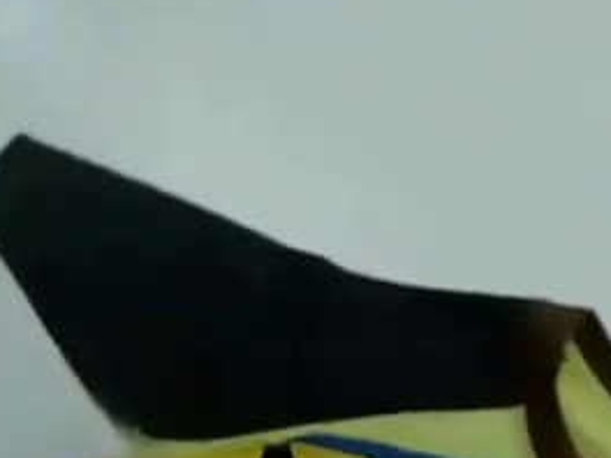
### Going by depth from the camera, is the spot at x=593, y=15 the nearer one relative to the spot at x=433, y=327? Write 1 for yes and 0 for no.
0

### Depth estimate for the spot at x=77, y=306, please. (in inches)
Close to 11.0in.

### I need to know which is nearer the camera, the spot at x=461, y=456 or the spot at x=216, y=387.
The closer one is the spot at x=461, y=456.

### depth of the spot at x=204, y=375
(in inches)
I'd say 9.5in.

### What's the depth to the spot at x=466, y=389 (inches)?
It's roughly 8.4in from the lens.

